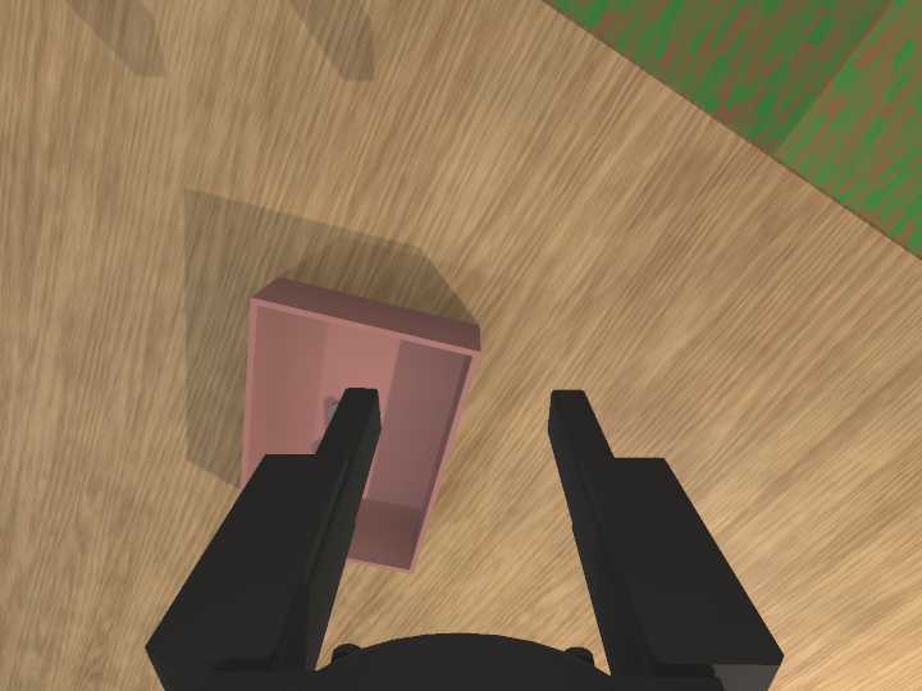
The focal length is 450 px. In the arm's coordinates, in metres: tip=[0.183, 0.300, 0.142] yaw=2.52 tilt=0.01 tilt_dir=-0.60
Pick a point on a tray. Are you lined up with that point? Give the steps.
Tray: at (341, 358)
Going straight down, the gripper lands at: (466, 349)
Gap right in the image ≈ -0.069 m
Gap up in the image ≈ -0.021 m
Image right, in the arm's axes = (cos(yaw), sin(yaw)) = (cos(2.52), sin(2.52)) = (-0.813, 0.582)
Image up, in the arm's axes = (-sin(yaw), cos(yaw)) = (-0.582, -0.813)
Move = gap right · image right + gap up · image up = -0.069 · (-0.813, 0.582) + (-0.021) · (-0.582, -0.813) = (0.068, -0.023) m
Target = tip + move = (0.183, 0.300) + (0.068, -0.023) = (0.251, 0.277) m
Length of the move = √(0.068² + (-0.023)²) = 0.072 m
Lined up (within 0.02 m)? 0.072 ≥ 0.02, so no
